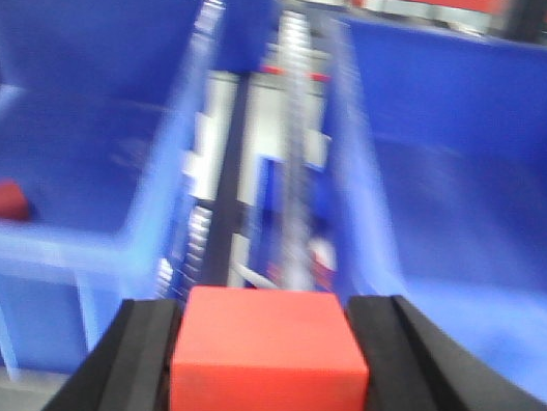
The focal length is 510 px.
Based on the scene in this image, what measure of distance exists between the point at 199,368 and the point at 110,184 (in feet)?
1.82

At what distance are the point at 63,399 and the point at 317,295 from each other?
54 mm

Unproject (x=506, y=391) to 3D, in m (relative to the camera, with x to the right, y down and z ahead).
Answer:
(0.034, 0.027, 0.078)

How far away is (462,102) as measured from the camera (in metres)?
0.74

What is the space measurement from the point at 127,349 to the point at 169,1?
2.159 feet

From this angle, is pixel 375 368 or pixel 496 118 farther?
pixel 496 118

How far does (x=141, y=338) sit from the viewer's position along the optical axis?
3.81 inches

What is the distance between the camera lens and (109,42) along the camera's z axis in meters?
0.70

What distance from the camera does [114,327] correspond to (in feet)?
0.33

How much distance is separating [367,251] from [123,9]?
1.701 feet

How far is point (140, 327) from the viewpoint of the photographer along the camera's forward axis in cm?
10.0

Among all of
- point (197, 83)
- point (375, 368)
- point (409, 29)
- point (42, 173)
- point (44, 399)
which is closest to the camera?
point (375, 368)

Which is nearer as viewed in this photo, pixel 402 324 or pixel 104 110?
pixel 402 324

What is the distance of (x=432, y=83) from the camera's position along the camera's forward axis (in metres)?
0.73

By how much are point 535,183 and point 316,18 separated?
2.166 ft

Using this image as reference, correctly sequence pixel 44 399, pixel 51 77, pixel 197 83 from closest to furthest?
pixel 44 399, pixel 197 83, pixel 51 77

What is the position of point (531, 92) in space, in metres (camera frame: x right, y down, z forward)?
(0.358, -0.157, 0.724)

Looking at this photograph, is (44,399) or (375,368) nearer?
(375,368)

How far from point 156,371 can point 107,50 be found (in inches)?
27.53

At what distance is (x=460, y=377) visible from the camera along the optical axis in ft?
0.27

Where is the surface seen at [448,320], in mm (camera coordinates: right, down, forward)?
(100, 66, 301)

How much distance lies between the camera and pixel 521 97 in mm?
730

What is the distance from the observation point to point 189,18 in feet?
2.24
